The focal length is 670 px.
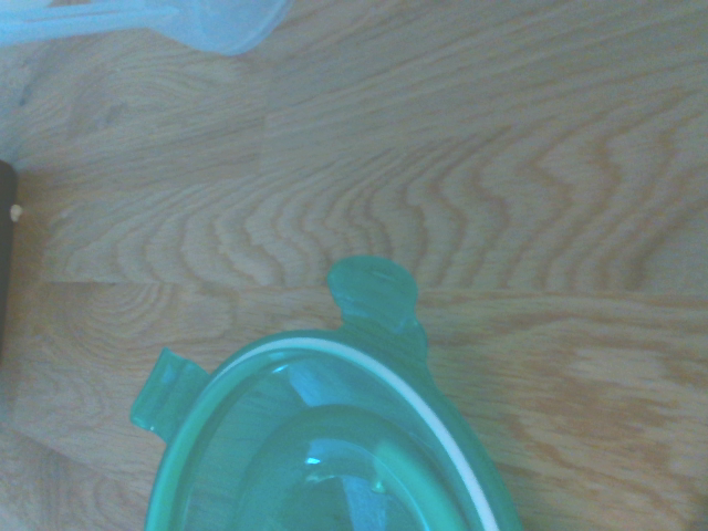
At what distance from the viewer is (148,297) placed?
34.6cm

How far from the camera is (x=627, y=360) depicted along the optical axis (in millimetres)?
168

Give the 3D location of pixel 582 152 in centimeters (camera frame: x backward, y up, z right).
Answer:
(-18.7, 3.0, 6.3)

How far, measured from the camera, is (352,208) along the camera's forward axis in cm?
24.9

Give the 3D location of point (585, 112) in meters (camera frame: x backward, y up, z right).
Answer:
(-0.189, 0.041, 0.064)

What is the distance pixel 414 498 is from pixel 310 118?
159 mm

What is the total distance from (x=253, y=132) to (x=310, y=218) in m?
0.06

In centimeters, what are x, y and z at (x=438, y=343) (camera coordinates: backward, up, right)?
(-21.0, -2.6, 2.6)

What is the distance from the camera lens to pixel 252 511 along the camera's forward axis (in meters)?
0.23

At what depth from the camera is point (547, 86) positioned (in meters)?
0.20

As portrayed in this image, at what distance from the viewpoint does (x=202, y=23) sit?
0.33 metres

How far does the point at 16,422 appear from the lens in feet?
1.45

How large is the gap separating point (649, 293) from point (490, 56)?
0.09 meters

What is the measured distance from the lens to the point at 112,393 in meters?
0.36

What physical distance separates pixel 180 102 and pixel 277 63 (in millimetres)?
82

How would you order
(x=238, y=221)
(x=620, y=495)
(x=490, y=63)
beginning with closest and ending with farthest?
(x=620, y=495)
(x=490, y=63)
(x=238, y=221)

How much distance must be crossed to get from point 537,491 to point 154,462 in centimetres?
19.9

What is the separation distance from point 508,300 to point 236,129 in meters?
0.17

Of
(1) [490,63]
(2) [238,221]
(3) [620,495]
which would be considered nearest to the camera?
(3) [620,495]

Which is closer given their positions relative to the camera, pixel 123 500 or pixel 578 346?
pixel 578 346

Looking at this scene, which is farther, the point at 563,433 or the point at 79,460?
the point at 79,460

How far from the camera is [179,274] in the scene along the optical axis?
32.9 cm

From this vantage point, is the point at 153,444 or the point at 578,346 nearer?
the point at 578,346
